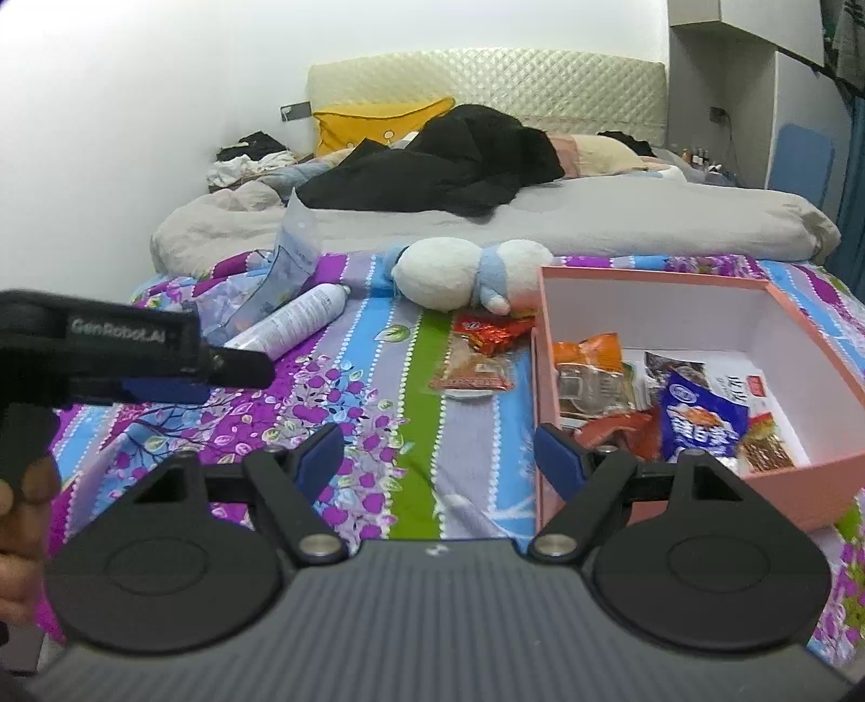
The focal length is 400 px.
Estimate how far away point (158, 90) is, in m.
1.092
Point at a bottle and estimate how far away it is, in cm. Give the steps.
Pixel: (319, 305)
Opposite edges: (281, 307), (302, 341)
Apparent size = √((302 - 281)² + (341 - 307)²) = 40 px
Actual size ≈ 5.7 cm
Distance = focal length × actual size / apparent size = 400 × 5.7 / 40 = 57.0 cm
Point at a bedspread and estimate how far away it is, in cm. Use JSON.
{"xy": [431, 466], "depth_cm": 36.6}
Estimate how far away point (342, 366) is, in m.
0.512
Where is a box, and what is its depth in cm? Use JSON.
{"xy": [680, 315], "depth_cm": 45.5}
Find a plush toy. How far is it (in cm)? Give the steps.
Pixel: (446, 274)
Opposite edges: (467, 305), (469, 242)
Apparent size = √((469 - 467)² + (305 - 242)²) = 63 px
Actual size ≈ 9.1 cm
Distance = focal length × actual size / apparent size = 400 × 9.1 / 63 = 57.8 cm
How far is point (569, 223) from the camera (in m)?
0.728
